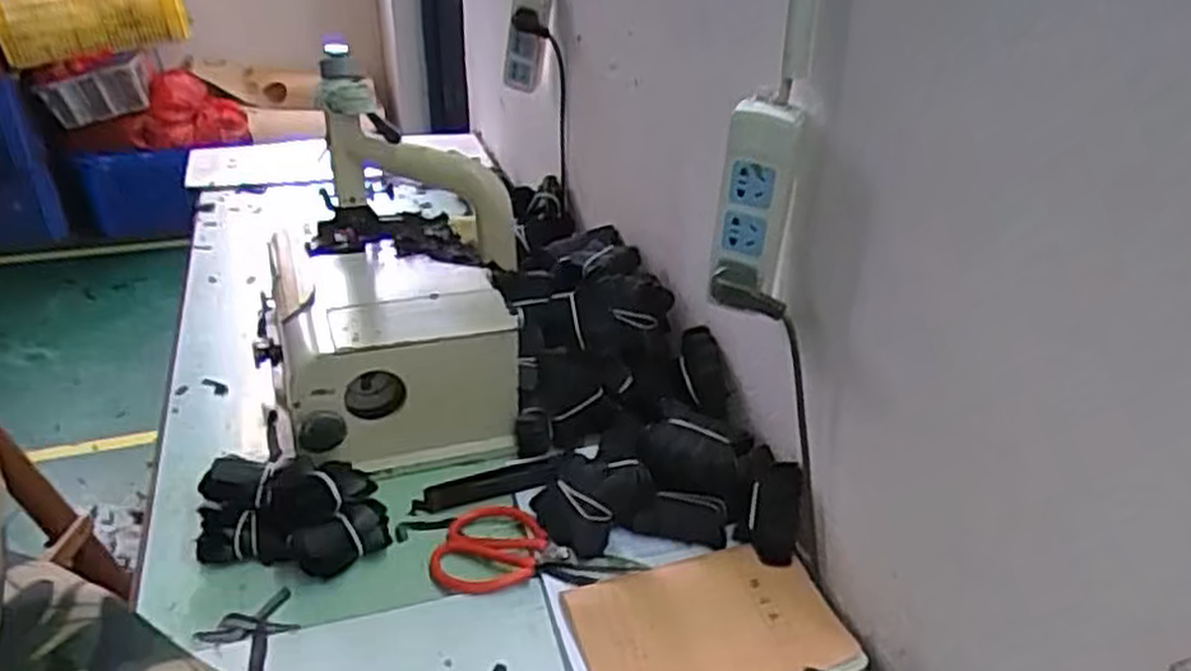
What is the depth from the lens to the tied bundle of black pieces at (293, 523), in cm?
77.1
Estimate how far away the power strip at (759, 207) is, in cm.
66.4
